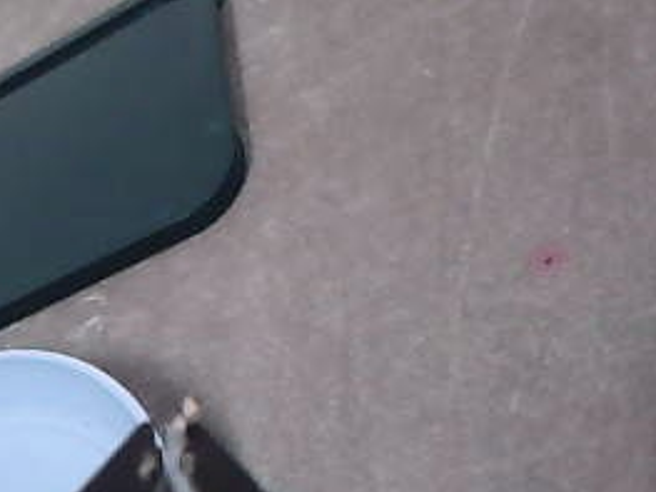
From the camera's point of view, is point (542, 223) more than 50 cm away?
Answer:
nope
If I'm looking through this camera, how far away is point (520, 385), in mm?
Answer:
297 mm
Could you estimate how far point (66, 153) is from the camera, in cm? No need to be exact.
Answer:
45 cm
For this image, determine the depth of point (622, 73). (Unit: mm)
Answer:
347 mm
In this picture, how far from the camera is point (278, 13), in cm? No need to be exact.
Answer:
45 cm
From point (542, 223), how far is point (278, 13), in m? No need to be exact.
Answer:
0.17 m
